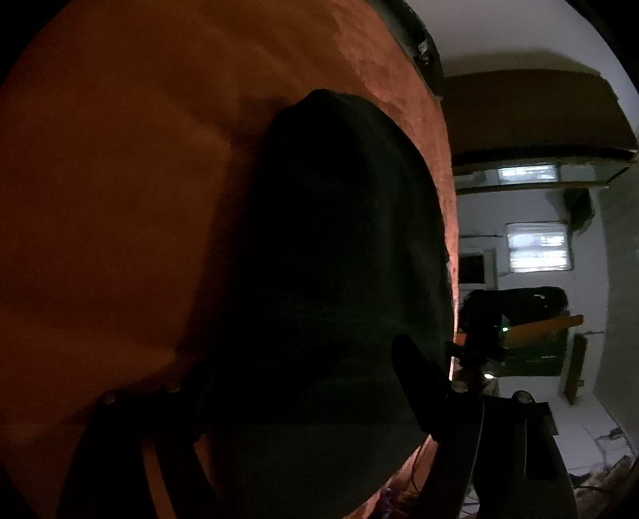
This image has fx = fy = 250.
**Quick one: depth of the spot at pixel 237,150?**
11.8 centimeters.

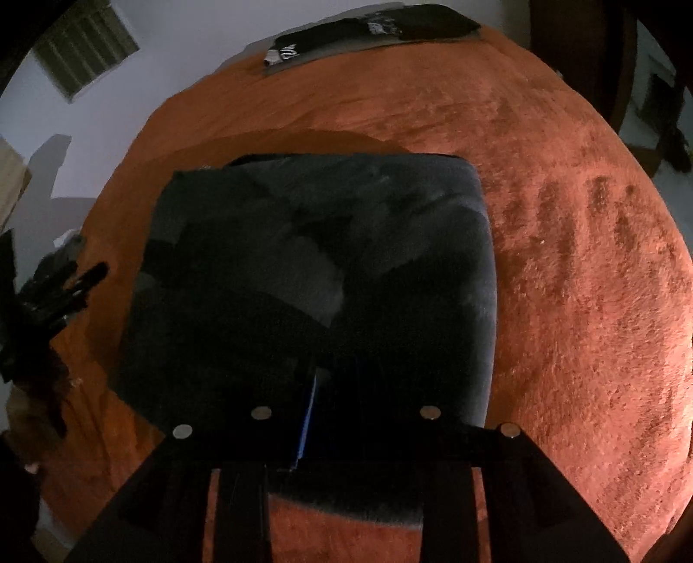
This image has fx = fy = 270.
**Quick one: depth of the spot at pixel 187,328?**
16.8 centimeters.

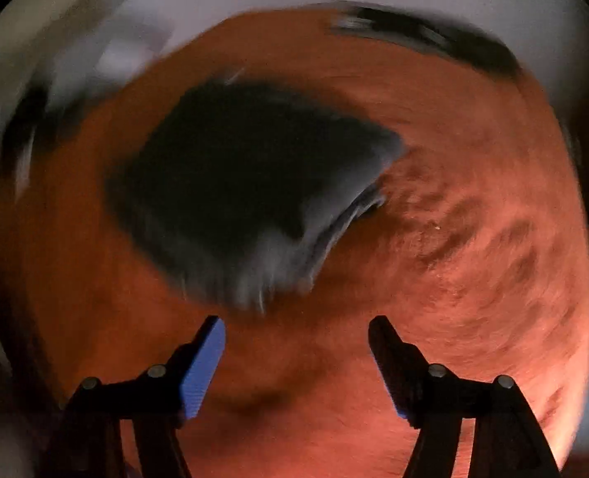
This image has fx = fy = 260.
**Quick one: depth of the spot at pixel 290,397?**
16.7 centimeters.

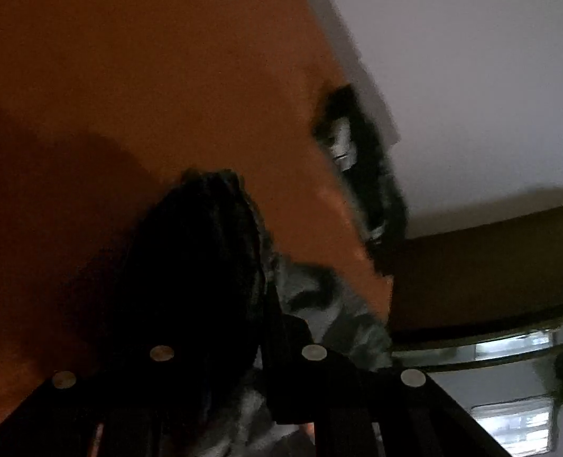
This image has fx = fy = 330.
**Quick one: depth of the spot at pixel 508,181?**
127.6 centimeters.

